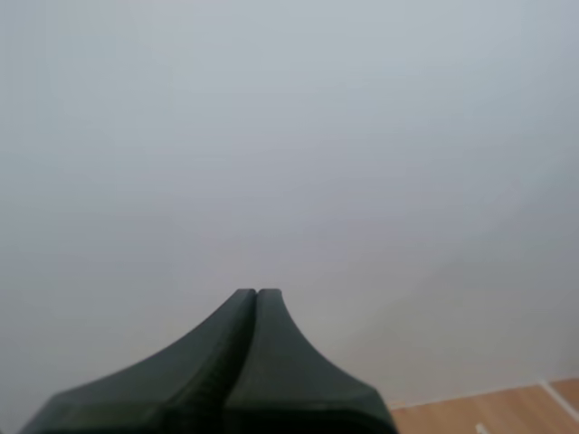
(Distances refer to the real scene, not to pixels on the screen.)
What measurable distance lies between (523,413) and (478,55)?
58.5 centimetres

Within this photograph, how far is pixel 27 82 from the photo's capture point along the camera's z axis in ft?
1.26

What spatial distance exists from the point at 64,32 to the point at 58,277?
0.31m

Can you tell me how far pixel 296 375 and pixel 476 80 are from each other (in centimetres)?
47.1

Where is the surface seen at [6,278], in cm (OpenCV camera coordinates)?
(-38.5, 8.4, 46.4)

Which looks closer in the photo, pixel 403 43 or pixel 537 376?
pixel 403 43

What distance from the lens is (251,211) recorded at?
1.523 feet

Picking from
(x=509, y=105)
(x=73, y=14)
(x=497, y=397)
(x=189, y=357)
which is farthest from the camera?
(x=497, y=397)

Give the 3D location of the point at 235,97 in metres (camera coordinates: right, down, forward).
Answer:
(-0.070, -0.139, 0.410)

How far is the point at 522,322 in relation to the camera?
597 millimetres

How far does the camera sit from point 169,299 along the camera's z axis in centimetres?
50.2

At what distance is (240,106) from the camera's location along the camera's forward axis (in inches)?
16.28

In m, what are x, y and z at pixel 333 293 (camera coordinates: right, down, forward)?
(0.056, 0.116, 0.530)

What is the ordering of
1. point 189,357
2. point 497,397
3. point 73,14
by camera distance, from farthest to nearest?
1. point 497,397
2. point 73,14
3. point 189,357

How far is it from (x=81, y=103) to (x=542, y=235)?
0.66m

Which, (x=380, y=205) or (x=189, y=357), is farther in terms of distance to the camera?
(x=380, y=205)

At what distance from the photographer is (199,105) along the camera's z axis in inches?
16.10

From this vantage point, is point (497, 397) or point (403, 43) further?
point (497, 397)

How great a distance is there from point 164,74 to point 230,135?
0.321 feet

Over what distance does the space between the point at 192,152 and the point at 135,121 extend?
7.2 cm

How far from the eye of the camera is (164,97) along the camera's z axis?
15.84 inches

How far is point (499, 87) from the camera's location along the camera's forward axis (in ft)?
1.43

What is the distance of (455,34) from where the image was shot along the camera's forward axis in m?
0.41
